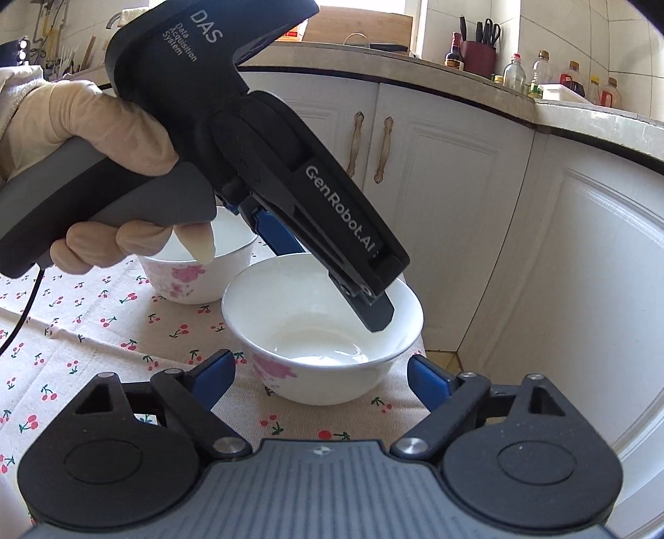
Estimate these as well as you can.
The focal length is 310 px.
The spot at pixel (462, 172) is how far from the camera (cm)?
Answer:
~59.1 cm.
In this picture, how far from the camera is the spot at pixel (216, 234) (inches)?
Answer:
~10.9 in.
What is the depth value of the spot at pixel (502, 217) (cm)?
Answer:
~63.5 cm.
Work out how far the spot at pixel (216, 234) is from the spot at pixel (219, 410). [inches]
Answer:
~6.8 in.
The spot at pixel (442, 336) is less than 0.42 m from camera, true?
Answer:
No.
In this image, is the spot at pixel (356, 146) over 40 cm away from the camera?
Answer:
Yes.
